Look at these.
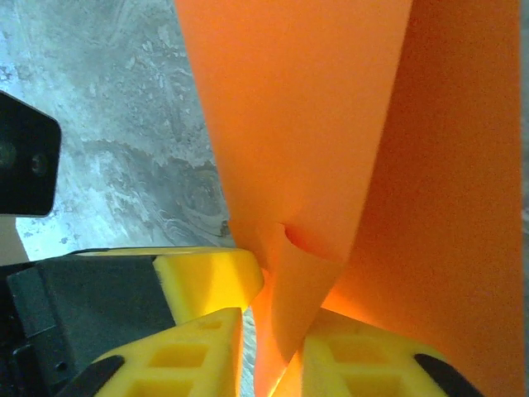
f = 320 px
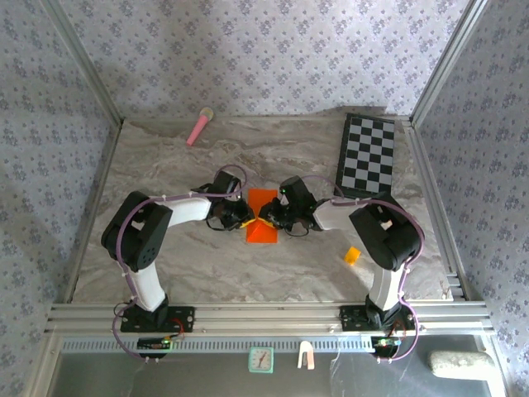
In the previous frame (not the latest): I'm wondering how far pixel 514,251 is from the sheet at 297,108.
2.4 inches.

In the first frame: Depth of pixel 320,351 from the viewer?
2.6 inches.

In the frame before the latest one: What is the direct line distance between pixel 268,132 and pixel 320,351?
2.6 inches.

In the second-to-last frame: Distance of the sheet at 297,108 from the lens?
3.6 inches.

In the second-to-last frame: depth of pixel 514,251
2.4 inches.

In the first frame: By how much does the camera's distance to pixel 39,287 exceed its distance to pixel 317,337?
1.1 inches.

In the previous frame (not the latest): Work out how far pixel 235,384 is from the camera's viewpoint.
3.0 inches.

